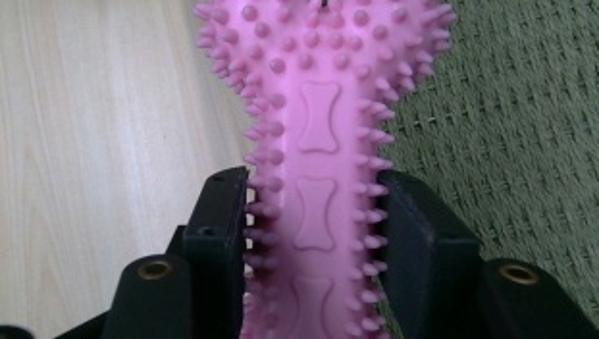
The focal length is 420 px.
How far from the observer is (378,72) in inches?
3.09

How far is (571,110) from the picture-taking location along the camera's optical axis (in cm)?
27.1

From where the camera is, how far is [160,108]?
0.286 metres

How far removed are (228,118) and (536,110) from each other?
0.197 metres

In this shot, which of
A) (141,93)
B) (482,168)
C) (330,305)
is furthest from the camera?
(141,93)

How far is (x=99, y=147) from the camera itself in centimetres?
28.3

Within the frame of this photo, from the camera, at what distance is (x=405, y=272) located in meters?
0.076

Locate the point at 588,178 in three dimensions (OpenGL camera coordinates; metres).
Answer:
(0.174, -0.005, -0.265)

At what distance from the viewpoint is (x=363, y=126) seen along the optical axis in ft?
0.256

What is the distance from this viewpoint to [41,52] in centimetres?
29.6

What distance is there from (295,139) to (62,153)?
0.872ft

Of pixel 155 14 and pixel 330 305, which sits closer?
pixel 330 305

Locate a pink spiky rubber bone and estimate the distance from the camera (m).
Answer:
(314, 158), 0.076 m

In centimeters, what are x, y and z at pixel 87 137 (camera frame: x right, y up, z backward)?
(-15.0, 2.2, -28.5)

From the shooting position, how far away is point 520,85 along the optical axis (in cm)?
27.5

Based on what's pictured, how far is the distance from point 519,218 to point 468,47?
0.113 meters

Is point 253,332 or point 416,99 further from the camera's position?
point 416,99
